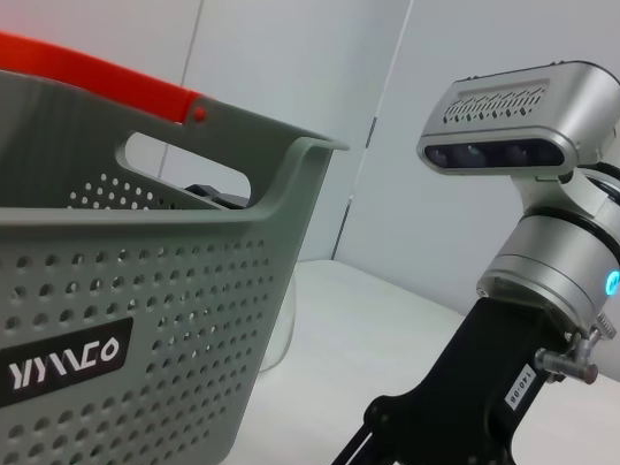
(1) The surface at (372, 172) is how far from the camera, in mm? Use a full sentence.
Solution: The distance between the camera and the surface at (372, 172) comes out to 960 millimeters.
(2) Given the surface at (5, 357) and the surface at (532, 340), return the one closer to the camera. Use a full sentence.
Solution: Comparing the surface at (5, 357) with the surface at (532, 340), the nearer to the camera is the surface at (5, 357).
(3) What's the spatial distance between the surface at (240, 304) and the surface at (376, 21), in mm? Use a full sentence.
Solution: The actual distance between the surface at (240, 304) and the surface at (376, 21) is close to 614 millimeters.
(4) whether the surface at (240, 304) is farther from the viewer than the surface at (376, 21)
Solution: No
